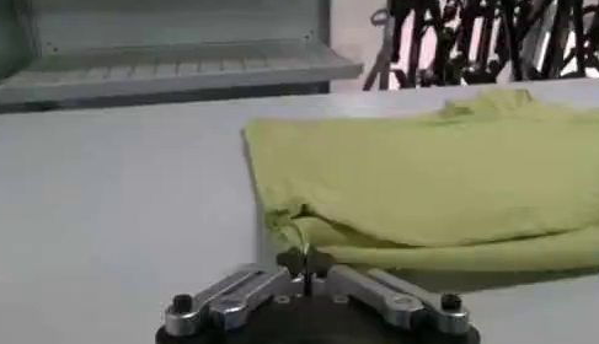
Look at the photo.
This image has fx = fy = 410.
the surface at column 385, row 54 compared to the surface at column 15, row 39, nearer: the surface at column 15, row 39
range to the surface at column 487, row 299: 24.9 cm
the surface at column 527, row 243 camera distance: 27.7 cm
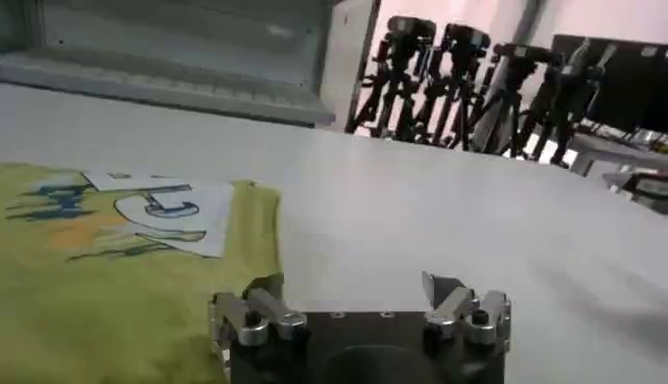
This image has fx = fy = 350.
the surface at column 507, row 134 compared to the surface at column 455, row 213, nearer: the surface at column 455, row 213
range to the surface at column 251, row 84: 119.2 cm
the surface at column 81, row 146 camera distance: 36.7 cm
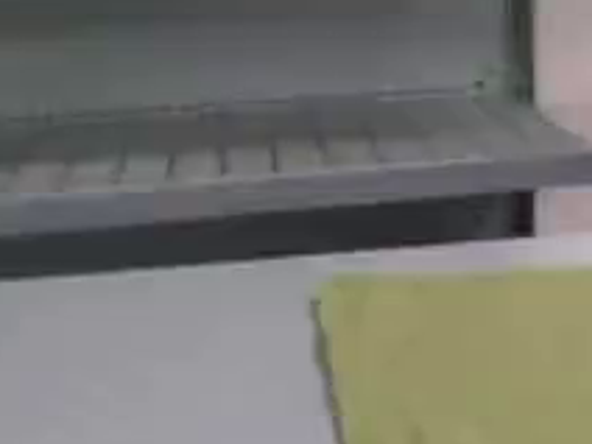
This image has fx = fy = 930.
the surface at column 448, row 188 compared to the surface at column 255, row 54, nearer: the surface at column 448, row 188
range to the surface at column 104, row 149: 112.5 cm
the surface at column 12, row 4 camera distance: 125.9 cm
